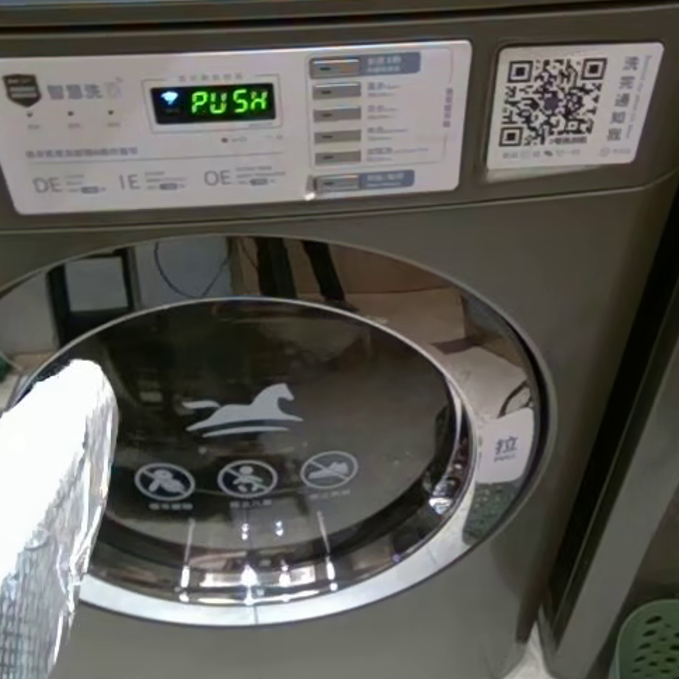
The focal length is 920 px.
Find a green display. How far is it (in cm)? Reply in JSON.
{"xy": [188, 104], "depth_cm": 53.4}
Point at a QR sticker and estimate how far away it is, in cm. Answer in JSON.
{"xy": [574, 90], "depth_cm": 56.5}
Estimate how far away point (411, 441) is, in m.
0.85
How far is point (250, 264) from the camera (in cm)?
64.3
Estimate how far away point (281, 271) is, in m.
0.65
